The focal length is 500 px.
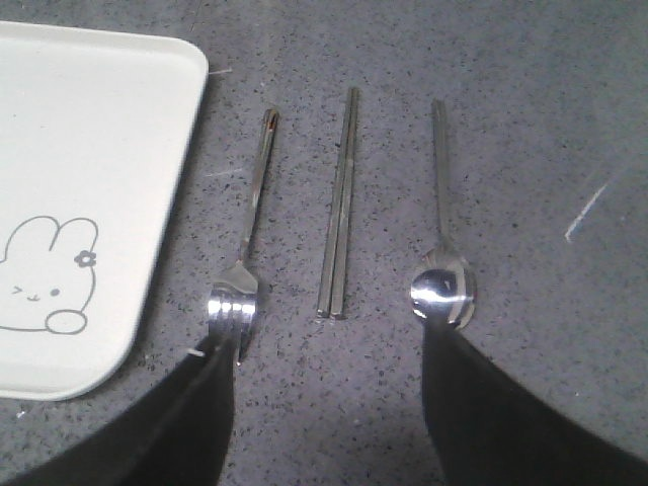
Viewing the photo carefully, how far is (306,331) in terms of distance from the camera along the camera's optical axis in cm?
26.4

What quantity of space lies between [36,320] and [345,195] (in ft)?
0.602

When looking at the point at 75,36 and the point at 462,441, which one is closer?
the point at 462,441

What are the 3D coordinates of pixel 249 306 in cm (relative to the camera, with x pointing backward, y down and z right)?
(-26.7, 4.0, -3.8)

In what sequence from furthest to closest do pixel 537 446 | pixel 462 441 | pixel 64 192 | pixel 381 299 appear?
pixel 64 192 → pixel 381 299 → pixel 462 441 → pixel 537 446

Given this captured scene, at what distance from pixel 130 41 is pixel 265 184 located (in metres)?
0.162

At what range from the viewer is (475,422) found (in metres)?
0.082

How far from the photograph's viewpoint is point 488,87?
1.263 ft

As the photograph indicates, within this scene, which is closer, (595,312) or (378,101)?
(595,312)

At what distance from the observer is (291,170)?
0.325 meters

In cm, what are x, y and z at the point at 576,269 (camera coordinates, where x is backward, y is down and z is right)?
(-29.7, 2.3, 15.1)

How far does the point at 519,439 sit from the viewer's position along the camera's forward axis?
0.070m

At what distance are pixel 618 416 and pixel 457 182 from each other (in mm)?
158

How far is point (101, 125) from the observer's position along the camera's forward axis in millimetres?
334

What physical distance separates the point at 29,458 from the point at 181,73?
261 millimetres

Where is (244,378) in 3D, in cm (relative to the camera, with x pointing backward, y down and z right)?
(-24.8, 7.3, -3.8)

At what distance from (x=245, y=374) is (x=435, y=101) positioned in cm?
24.1

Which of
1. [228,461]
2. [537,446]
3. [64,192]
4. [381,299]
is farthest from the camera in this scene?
[64,192]

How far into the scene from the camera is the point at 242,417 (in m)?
0.238

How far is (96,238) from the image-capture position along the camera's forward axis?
0.936 ft

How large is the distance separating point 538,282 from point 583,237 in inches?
1.95

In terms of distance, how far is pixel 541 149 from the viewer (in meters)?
0.352

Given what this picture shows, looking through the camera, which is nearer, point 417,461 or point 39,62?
point 417,461
